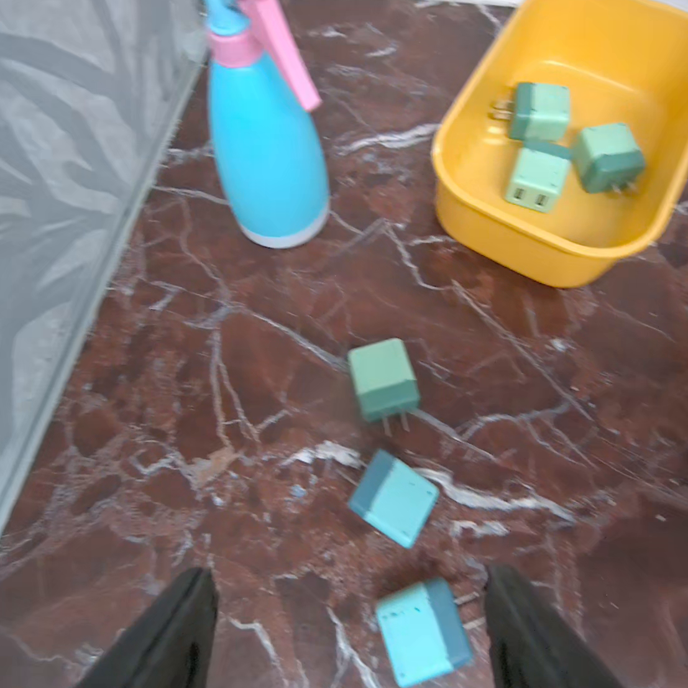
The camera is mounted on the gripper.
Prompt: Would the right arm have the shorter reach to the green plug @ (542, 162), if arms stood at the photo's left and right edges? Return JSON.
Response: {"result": "yes"}

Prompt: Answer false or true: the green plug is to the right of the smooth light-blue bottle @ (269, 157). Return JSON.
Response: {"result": "true"}

